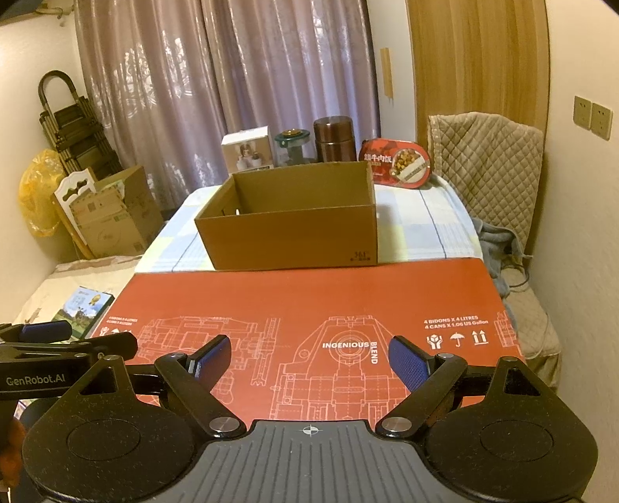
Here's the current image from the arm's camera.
- distance camera to the spot at pixel (530,355): 61 cm
- estimated 3D distance, the spot at pixel (454,385) to the spot at pixel (132,311): 62 cm
- depth order the spot at pixel (143,101) vs the spot at pixel (550,281) - farther: The spot at pixel (143,101)
- farther from lens, the spot at pixel (510,97) or the spot at pixel (454,385): The spot at pixel (510,97)
- range the spot at pixel (510,97) to the spot at pixel (550,281): 64 cm
- greater camera distance (the spot at pixel (132,311), the spot at pixel (236,163)): The spot at pixel (236,163)
- Distance (the spot at pixel (530,355), the spot at pixel (143,101)): 227 cm
